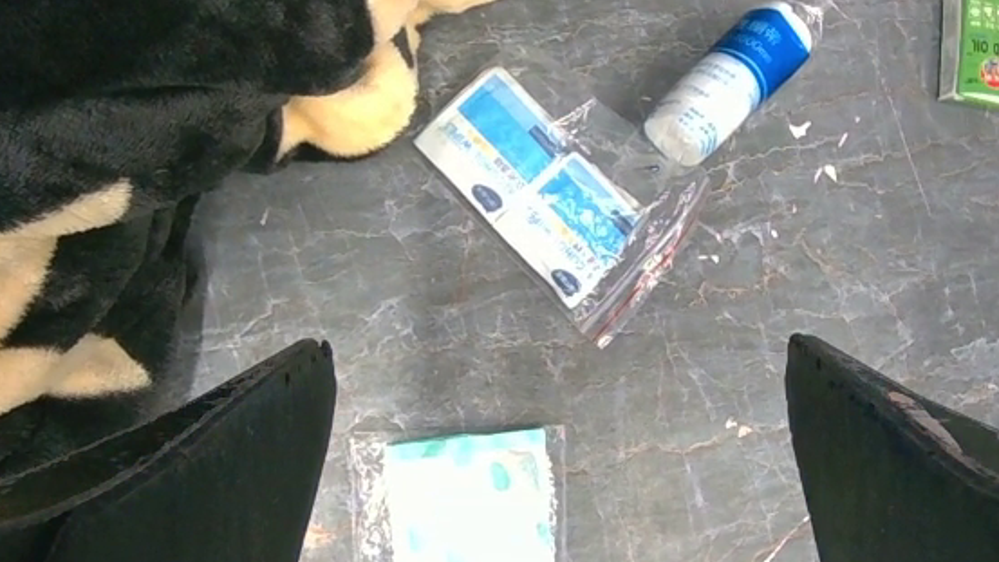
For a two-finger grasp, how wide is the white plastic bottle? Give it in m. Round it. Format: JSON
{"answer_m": 0.03}
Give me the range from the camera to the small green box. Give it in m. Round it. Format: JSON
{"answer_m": 0.37}
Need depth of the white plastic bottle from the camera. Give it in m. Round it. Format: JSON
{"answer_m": 0.33}
